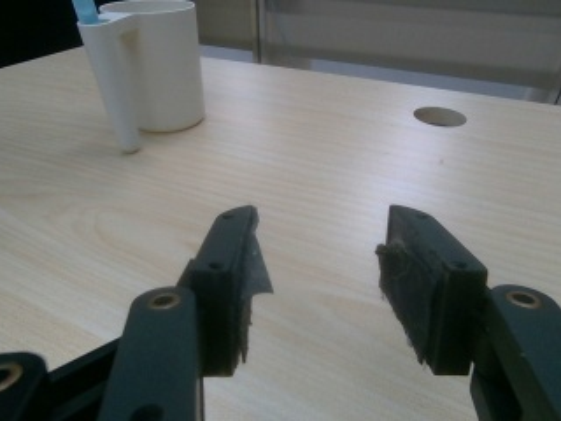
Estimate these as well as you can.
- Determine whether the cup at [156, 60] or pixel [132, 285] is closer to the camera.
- pixel [132, 285]
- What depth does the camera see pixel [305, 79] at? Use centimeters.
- 46.1 cm
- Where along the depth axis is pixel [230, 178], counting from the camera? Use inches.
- 11.1 in
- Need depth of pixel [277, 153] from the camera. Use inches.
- 12.3 in
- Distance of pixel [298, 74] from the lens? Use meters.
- 0.476 m
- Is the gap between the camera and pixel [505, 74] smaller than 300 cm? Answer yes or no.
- yes
